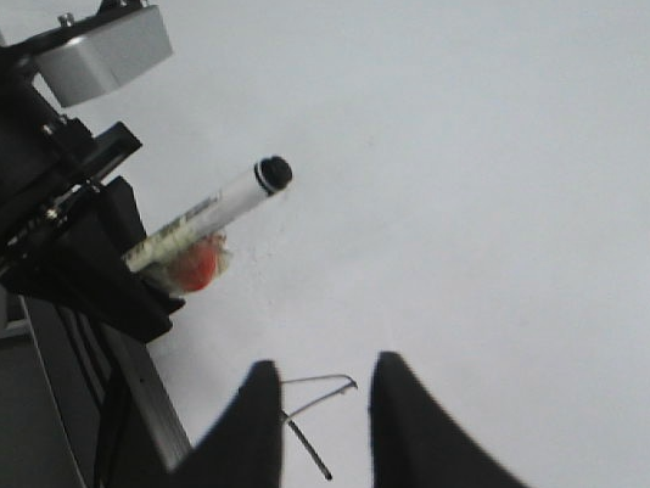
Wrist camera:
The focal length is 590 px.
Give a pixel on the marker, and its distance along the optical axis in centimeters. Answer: (211, 218), 26.7cm
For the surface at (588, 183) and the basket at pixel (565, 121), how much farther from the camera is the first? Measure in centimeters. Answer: no basket visible
